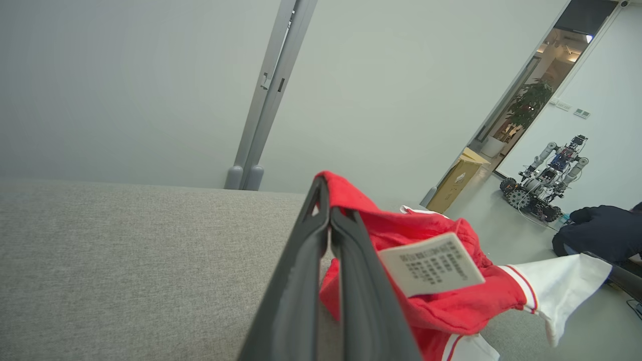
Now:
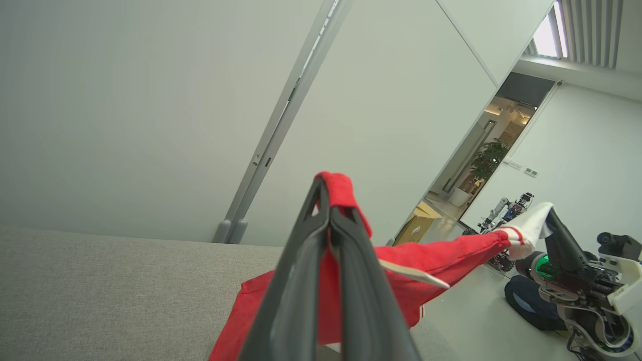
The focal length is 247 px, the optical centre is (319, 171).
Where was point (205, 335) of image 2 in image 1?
[187, 340]
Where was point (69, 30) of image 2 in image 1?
out of view
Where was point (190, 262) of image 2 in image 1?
[168, 214]
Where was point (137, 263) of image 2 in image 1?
[70, 215]
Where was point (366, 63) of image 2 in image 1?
out of view
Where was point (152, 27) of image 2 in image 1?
out of view
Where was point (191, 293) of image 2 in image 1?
[164, 262]
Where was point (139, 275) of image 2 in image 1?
[69, 234]
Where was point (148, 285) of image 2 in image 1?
[83, 252]
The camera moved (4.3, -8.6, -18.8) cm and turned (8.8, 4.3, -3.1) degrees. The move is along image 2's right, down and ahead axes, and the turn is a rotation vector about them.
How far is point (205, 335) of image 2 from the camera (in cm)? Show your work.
Same point in image 1: (187, 340)
Lens distortion: small
With the camera's turn undone = (187, 340) rotated by (-8.8, -4.3, 3.1) degrees = (130, 404)
Parallax in x = 130 - 205 = -75 px
Pixels from centre = 130 - 319 = -189 px
Depth = (focal length * move right - pixels from centre * move ahead) / parallax = (247 * 4.3 - (-189) * (-18.8)) / (-75) = (1062.1 - 3553.2) / (-75) = -2491.1 / (-75) = 33.2 cm
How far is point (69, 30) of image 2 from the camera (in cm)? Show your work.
Same point in image 1: out of view, so can't triangulate
Estimated depth: about 38.7 cm
